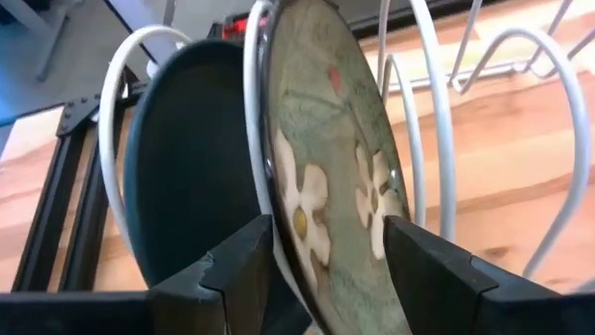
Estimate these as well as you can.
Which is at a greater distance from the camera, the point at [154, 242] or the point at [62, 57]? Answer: point at [62, 57]
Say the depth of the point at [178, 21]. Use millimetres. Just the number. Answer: 2093
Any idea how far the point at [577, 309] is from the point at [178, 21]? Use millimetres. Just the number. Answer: 2425
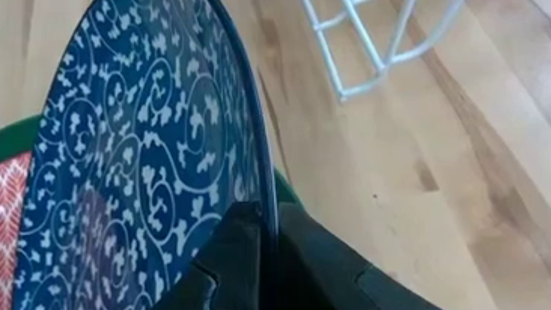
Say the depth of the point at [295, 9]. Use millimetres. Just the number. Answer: 400
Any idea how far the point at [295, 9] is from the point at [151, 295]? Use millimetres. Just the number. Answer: 301
